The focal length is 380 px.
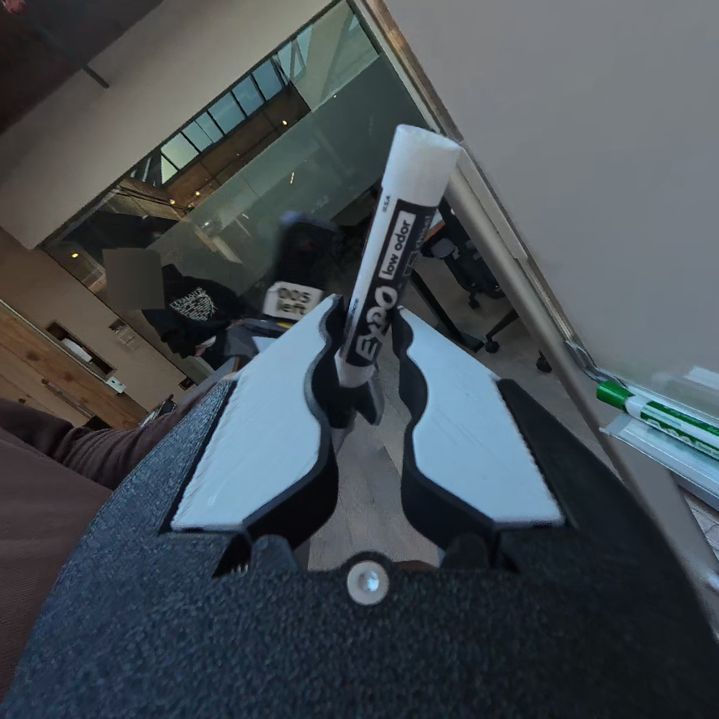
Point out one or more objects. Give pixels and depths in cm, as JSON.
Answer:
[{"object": "black dry-erase marker", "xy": [402, 255], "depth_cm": 11.4}, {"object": "whiteboard", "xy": [627, 90], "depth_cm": 13.6}, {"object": "green marker", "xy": [699, 435], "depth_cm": 23.5}]

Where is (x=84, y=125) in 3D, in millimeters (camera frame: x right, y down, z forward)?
(-2414, -2072, 3302)

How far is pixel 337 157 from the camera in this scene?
3804mm

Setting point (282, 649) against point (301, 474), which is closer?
point (282, 649)

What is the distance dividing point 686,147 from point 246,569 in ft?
0.643

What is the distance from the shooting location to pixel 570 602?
51 mm

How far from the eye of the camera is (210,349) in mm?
3114

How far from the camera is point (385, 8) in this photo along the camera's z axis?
0.209 m

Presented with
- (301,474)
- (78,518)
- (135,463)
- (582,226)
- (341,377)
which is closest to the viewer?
(301,474)

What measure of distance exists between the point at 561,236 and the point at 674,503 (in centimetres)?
39.8

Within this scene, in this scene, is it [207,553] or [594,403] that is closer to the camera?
[207,553]

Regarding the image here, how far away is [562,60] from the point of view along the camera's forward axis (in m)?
0.148

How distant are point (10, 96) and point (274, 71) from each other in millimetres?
2184

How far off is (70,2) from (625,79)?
4.281 m

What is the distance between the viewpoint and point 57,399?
452.8cm

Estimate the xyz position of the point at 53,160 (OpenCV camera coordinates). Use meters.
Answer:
(-2.705, -1.772, 3.341)

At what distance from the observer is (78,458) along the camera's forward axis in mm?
362

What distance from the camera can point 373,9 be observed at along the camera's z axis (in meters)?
0.217
